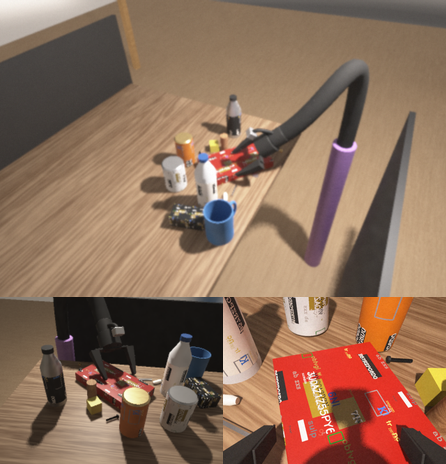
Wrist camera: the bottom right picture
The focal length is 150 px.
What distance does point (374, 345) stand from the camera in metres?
0.241

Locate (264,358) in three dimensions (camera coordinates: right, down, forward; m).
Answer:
(-0.105, -0.033, 0.230)

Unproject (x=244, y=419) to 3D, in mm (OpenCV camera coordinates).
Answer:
(-99, 42, 170)

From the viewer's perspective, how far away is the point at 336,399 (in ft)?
0.517

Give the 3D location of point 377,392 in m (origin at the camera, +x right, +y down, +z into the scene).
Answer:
(0.046, 0.013, 0.167)

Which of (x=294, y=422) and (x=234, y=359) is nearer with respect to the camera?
(x=294, y=422)

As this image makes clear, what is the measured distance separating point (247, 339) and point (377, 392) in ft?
0.528

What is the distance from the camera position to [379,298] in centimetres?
19.1

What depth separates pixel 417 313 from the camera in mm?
350

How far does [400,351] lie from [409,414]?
14.1 cm

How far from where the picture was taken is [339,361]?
0.632ft

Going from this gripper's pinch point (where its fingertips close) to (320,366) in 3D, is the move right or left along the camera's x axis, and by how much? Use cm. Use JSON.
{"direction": "left", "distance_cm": 1.9}

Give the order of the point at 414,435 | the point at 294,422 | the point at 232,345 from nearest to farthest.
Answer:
the point at 414,435
the point at 294,422
the point at 232,345

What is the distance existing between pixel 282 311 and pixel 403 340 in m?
0.243

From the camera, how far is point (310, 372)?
178 millimetres

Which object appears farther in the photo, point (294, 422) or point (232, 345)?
point (232, 345)

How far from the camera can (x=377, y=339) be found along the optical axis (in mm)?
232

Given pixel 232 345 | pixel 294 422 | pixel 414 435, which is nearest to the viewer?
pixel 414 435

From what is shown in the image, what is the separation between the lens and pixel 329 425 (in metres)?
0.140

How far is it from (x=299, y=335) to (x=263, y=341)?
5.9 centimetres

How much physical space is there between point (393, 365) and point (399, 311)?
0.076m

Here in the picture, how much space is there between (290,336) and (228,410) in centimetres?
15.1

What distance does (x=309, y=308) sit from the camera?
8.93 inches

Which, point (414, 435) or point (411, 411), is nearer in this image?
point (414, 435)

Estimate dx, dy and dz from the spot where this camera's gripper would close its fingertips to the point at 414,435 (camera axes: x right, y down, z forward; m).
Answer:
(0.056, -0.005, -0.017)

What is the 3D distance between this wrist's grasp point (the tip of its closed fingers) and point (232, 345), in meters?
0.142
